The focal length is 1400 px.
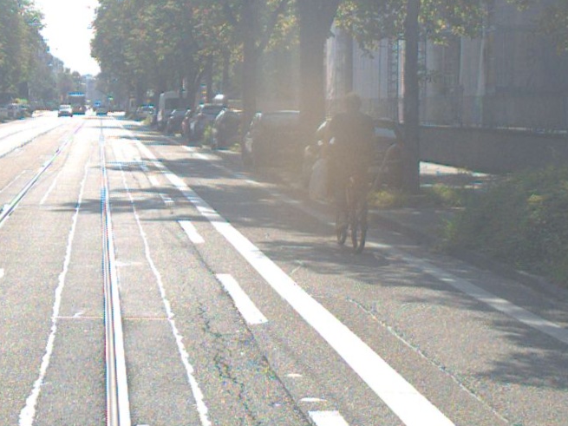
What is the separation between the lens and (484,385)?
8.05 meters

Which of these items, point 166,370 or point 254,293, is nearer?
point 166,370

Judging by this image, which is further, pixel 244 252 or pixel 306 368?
pixel 244 252

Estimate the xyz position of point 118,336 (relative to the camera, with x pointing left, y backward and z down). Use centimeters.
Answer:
(113, -955, 80)

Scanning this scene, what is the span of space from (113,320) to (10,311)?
86 cm

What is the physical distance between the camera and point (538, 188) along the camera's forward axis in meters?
15.3

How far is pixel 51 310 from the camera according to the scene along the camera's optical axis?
1044 centimetres

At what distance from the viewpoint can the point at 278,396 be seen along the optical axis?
292 inches

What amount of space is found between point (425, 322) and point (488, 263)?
192 inches

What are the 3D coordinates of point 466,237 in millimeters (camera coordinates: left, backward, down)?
(-2073, -16343, 256)

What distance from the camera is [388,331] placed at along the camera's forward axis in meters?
9.91

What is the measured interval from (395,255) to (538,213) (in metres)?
1.68

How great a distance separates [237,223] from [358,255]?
3754mm

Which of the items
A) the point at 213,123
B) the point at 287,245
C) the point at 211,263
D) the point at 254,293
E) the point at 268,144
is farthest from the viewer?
the point at 213,123

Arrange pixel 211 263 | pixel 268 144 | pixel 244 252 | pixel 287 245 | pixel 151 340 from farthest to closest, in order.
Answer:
1. pixel 268 144
2. pixel 287 245
3. pixel 244 252
4. pixel 211 263
5. pixel 151 340

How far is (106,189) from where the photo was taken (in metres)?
26.3

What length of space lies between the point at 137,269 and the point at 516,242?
4.07 metres

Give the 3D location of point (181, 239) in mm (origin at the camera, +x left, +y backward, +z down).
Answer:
(1172, -16102, 289)

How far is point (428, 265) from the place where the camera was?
48.0 ft

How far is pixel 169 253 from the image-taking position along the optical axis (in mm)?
14532

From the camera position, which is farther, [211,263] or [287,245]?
[287,245]

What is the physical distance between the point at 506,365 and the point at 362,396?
158 cm

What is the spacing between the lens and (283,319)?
10239mm
